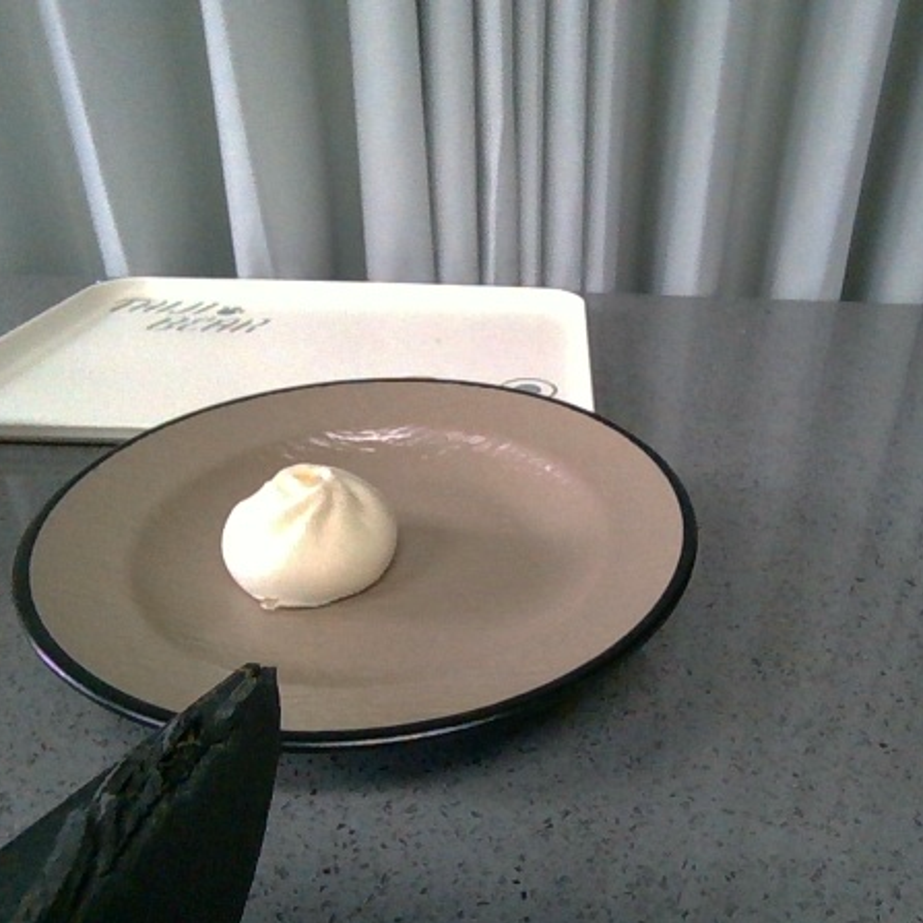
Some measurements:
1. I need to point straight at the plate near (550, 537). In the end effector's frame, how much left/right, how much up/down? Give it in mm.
Aligning the claw with the plate near (550, 537) in gripper coordinates takes 1 millimetre left and 100 millimetres down.
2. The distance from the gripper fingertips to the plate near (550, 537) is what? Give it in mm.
The fingertips are 218 millimetres from the plate near (550, 537).
